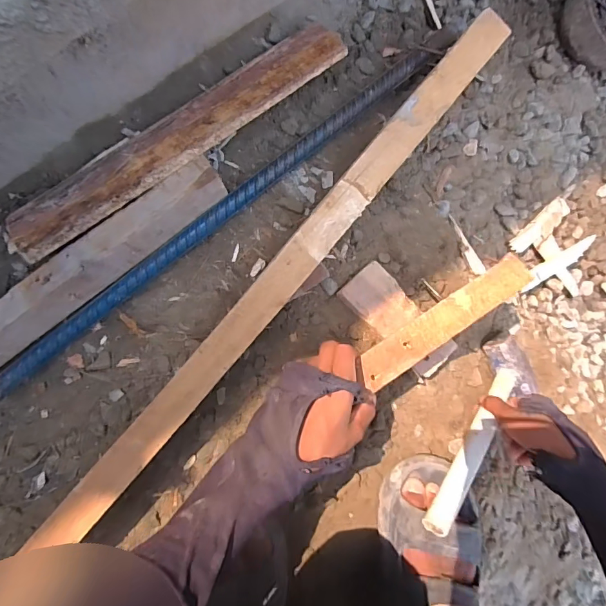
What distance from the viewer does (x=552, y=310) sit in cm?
68.8

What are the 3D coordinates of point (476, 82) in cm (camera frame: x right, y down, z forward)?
(24.3, -31.2, 56.7)

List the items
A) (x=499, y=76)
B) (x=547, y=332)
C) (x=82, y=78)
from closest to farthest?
(x=82, y=78), (x=499, y=76), (x=547, y=332)

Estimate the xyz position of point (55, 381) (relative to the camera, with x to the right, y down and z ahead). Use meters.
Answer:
(-0.307, 0.096, 0.497)

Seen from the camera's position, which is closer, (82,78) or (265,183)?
(82,78)

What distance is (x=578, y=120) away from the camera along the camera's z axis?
604mm

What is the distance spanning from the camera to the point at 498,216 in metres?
0.602

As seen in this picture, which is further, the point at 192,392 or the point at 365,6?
the point at 365,6

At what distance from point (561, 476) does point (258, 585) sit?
1.253 ft

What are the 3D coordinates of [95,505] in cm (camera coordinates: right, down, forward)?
(-21.9, 21.1, 43.5)

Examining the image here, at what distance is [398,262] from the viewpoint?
0.527 metres

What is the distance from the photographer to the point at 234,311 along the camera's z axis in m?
0.433

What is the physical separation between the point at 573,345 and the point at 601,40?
460 millimetres

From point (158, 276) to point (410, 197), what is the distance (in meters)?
0.339

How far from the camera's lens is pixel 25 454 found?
20.19 inches

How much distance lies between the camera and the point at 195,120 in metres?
0.432

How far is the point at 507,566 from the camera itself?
2.000 ft

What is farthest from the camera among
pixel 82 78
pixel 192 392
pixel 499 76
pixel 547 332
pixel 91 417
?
pixel 547 332

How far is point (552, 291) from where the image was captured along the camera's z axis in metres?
0.676

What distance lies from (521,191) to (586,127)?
13.5 centimetres

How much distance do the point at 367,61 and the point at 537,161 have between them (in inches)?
11.59

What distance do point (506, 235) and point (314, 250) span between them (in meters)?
0.328

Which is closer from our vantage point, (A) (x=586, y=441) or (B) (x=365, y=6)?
(A) (x=586, y=441)
